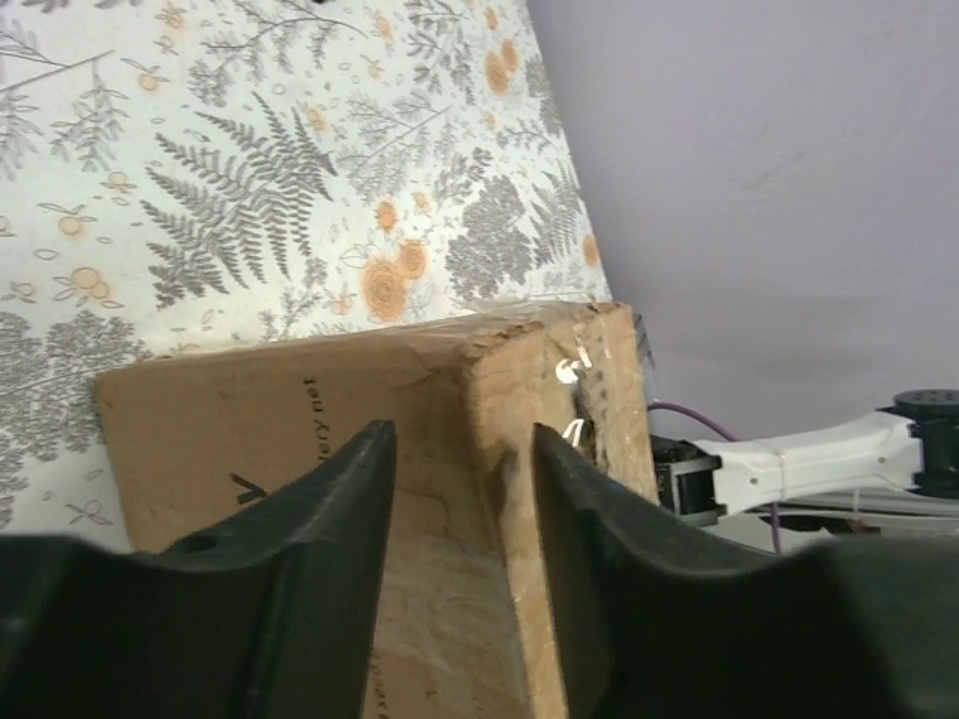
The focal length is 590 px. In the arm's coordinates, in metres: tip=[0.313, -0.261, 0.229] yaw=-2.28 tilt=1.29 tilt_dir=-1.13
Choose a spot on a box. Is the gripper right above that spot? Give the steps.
Box: pixel (207, 430)
Where the gripper would land: (436, 437)
Error right in the picture ≈ -0.002 m
Error up in the picture ≈ 0.006 m
Picture right, in the arm's axes = (cos(yaw), sin(yaw)) = (cos(-2.28), sin(-2.28)) = (-0.651, -0.759)
Picture up, in the arm's axes = (-sin(yaw), cos(yaw)) = (0.759, -0.651)
Move = error right * picture right + error up * picture up = -0.002 * (-0.651, -0.759) + 0.006 * (0.759, -0.651) = (0.006, -0.002) m
Target = tip + move = (0.313, -0.261) + (0.006, -0.002) = (0.319, -0.263) m
Length of the move = sqrt(0.006^2 + (-0.002)^2) = 0.006 m
Lined up (within 0.02 m)? 0.006 < 0.02, so yes
